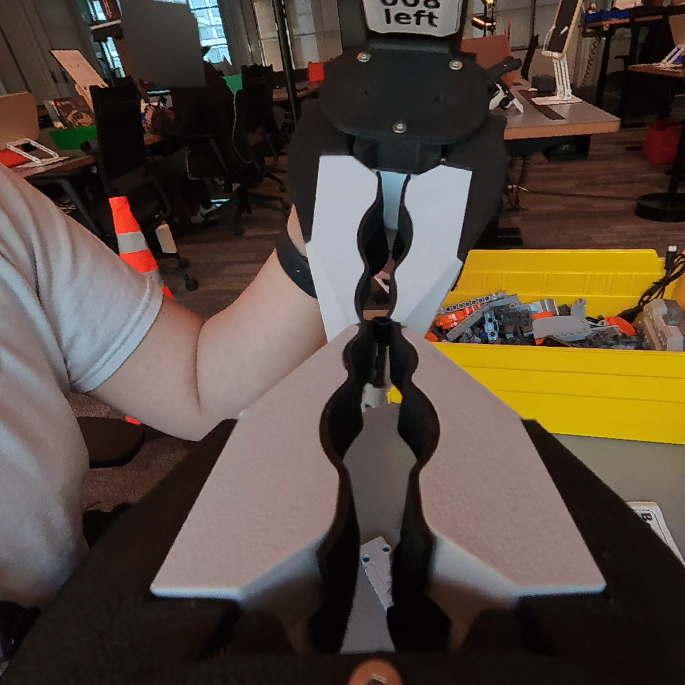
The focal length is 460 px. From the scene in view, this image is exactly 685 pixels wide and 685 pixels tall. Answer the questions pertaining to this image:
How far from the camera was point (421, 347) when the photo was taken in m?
0.118

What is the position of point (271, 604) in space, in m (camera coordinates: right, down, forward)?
(-0.010, 0.037, 0.064)

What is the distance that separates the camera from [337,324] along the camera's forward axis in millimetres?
171

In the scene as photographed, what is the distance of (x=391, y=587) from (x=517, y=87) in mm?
2723

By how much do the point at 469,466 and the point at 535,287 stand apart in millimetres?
508

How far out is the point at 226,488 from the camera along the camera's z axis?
80 mm

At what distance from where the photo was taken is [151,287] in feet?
1.345

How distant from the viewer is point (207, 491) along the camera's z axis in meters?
0.080

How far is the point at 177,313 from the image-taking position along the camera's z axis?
42.2cm

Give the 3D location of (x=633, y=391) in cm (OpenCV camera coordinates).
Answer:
(23.7, 4.1, 35.4)

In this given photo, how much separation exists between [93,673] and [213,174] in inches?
141.62

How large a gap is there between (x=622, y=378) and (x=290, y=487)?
356mm

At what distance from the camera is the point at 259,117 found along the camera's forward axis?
369.4cm

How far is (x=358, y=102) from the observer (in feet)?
0.659

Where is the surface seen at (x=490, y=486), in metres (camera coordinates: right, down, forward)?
(0.026, 0.025, 0.076)

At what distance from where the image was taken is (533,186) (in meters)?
3.731

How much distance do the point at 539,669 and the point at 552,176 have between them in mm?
4513
